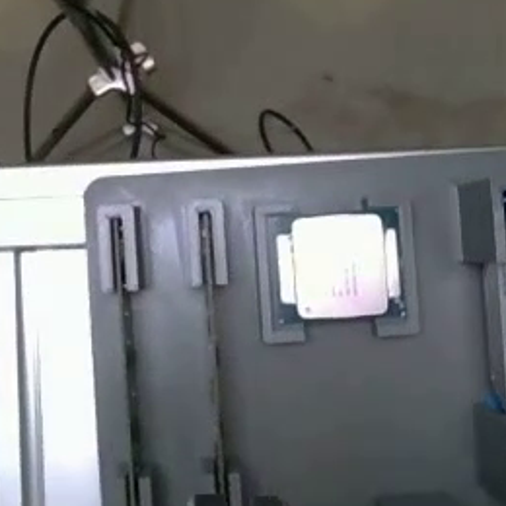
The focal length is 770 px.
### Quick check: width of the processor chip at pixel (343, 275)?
49 mm.

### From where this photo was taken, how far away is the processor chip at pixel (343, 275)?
315 mm.

